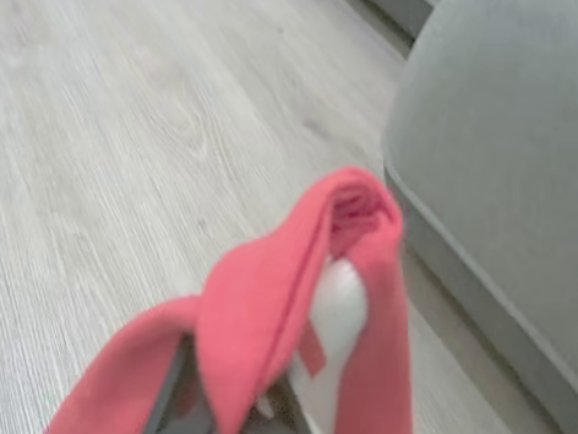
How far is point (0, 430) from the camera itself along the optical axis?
462 mm

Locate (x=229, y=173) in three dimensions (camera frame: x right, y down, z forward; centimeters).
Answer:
(-7.4, -5.4, 73.4)

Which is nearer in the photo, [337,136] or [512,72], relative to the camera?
[512,72]

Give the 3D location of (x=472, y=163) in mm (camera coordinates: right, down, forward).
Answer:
(144, -42, 494)

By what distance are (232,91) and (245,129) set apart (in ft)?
0.285

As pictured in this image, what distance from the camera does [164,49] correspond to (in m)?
0.905

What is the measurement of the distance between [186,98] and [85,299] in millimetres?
360

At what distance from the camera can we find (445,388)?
0.568 m

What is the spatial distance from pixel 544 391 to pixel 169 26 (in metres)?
0.759

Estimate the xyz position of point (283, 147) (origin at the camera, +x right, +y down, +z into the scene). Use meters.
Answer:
(-0.009, -0.090, 0.786)

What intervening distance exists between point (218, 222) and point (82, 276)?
0.163m

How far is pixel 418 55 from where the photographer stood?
1.805ft

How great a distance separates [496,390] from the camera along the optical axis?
0.574 m

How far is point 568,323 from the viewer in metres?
0.439

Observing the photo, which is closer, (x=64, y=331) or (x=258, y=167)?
(x=64, y=331)

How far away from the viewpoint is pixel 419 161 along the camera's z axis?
0.548 meters

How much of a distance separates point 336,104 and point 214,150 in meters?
0.209

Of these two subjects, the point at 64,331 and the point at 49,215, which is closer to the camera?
the point at 64,331

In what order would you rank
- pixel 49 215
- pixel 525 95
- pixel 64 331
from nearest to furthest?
pixel 525 95 < pixel 64 331 < pixel 49 215

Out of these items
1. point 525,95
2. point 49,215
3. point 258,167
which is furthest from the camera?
point 258,167

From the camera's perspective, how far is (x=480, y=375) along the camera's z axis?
58.3 centimetres

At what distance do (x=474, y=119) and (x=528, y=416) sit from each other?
0.930 ft

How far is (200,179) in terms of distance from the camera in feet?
2.351
